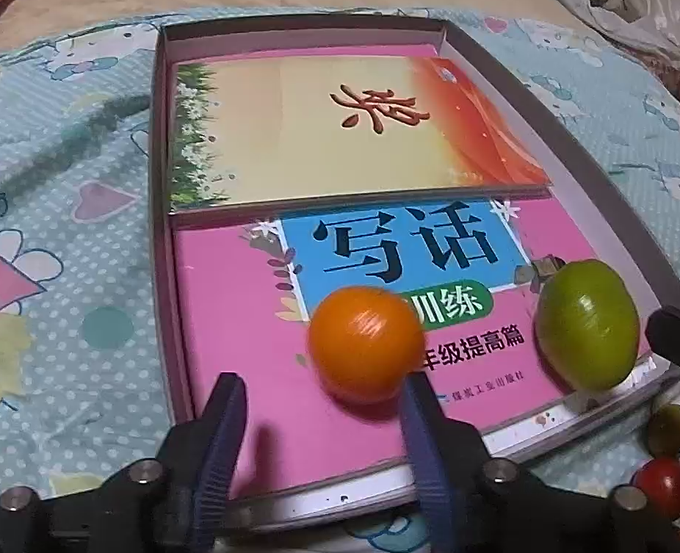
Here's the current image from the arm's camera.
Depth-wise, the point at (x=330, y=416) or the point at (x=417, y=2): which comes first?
The point at (x=330, y=416).
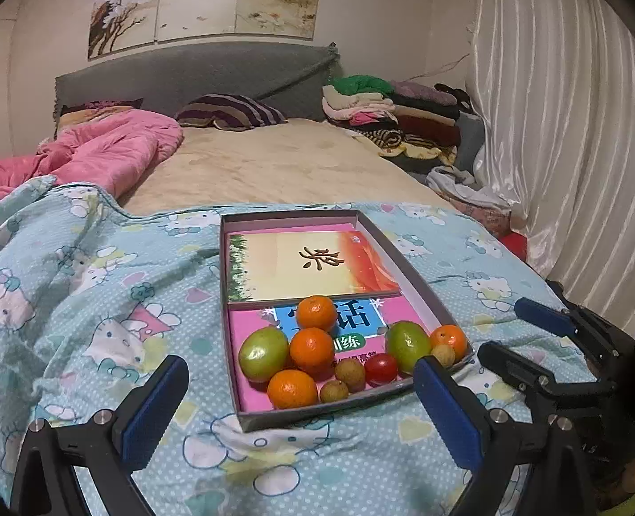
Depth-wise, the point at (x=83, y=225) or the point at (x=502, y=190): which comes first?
The point at (x=83, y=225).
